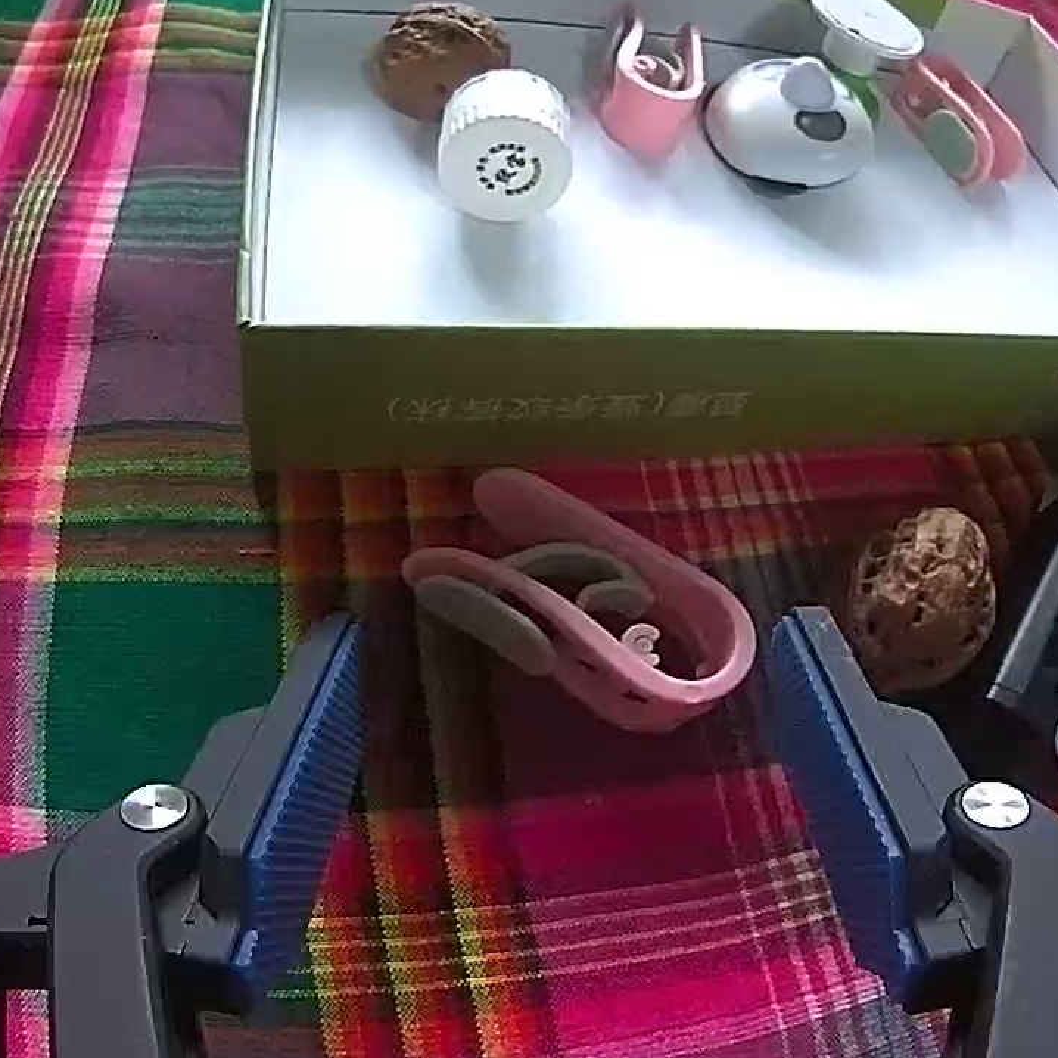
Considering only width, is the white cap at pixel (506, 145) narrow enough to pass between fingers opened to 6 centimetres?
1) No
2) Yes
Answer: 2
In the wrist camera image, does the green-sided white box at pixel (719, 407) need to be moved right or left to be at the walnut?
1) left
2) right
Answer: 1
To be at the walnut, must the pink clip go farther from the camera or closer to it?
1) closer
2) farther
Answer: 2
From the camera's view, to reach the green-sided white box at pixel (719, 407), which way must the white cap at pixel (506, 145) travel horizontally?
1) left
2) right
Answer: 2
which way does the walnut move in the image to get to the green-sided white box at pixel (719, 407), up or down?
1) down
2) up
Answer: 1
From the pink clip at pixel (587, 621) to the white cap at pixel (506, 145): what is the 3D move in camera-relative left/right, up/down and forward/back?
1) 1.5 centimetres left / 8.0 centimetres down / 4.7 centimetres forward
2) 1.5 centimetres left / 8.0 centimetres up / 4.7 centimetres forward
Answer: 2
